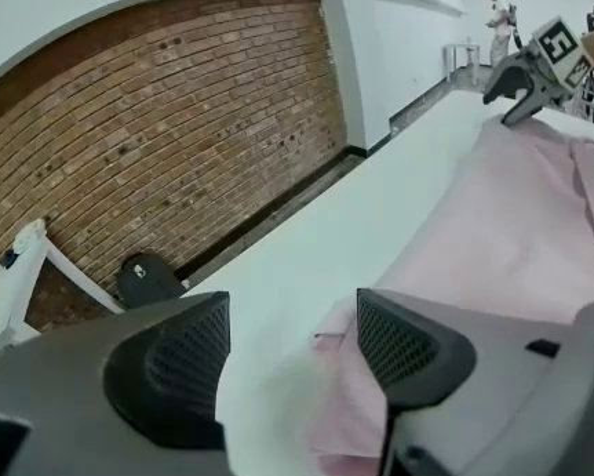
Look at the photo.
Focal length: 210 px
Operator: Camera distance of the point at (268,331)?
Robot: Close to 0.193 m.
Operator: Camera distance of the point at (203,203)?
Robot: Close to 1.128 m.
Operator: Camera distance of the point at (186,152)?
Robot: Close to 0.925 m.
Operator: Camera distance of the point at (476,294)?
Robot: Close to 0.147 m.
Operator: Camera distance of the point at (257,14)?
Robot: Close to 0.723 m.
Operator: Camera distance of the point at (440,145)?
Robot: Close to 0.299 m.
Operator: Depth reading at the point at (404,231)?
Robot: The depth is 0.213 m.
